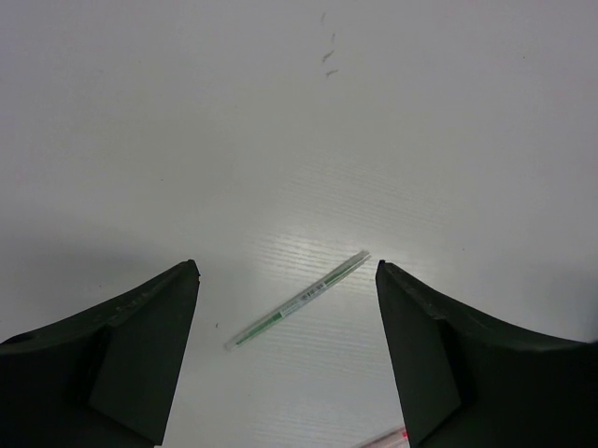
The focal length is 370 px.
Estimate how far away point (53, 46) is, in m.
0.30
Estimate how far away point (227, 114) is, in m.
0.33
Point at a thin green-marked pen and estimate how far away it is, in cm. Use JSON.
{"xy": [331, 279], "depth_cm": 33.9}
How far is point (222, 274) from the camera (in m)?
0.32
